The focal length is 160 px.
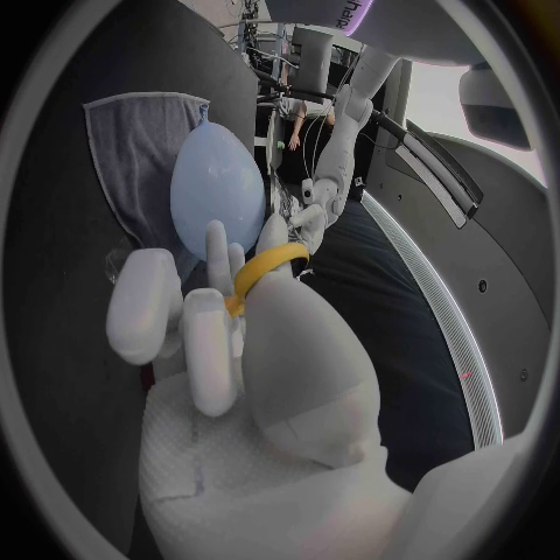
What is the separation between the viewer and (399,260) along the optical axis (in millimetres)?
1480

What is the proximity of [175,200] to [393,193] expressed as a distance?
250.6 centimetres

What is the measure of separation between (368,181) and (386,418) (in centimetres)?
293.5

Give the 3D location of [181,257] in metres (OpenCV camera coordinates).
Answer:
(-0.219, -0.039, 0.320)

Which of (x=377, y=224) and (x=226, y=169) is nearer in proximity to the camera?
(x=226, y=169)

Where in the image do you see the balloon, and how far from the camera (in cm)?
(218, 186), 19.7 cm

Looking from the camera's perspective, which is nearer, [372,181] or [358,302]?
[358,302]

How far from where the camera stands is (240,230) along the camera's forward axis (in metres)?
0.238

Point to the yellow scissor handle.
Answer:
(268, 265)

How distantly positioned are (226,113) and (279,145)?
153.1 centimetres

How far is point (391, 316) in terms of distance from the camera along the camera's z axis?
3.128ft

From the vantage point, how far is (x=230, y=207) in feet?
0.698

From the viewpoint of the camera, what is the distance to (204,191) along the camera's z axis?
19.4cm

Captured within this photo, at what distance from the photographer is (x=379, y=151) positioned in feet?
6.550

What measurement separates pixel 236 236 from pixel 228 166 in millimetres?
86

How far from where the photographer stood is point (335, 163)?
376mm

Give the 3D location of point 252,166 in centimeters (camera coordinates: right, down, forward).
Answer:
(-3.9, -14.5, 22.6)

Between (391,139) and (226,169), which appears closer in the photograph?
(226,169)

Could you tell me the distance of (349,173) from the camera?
383 millimetres
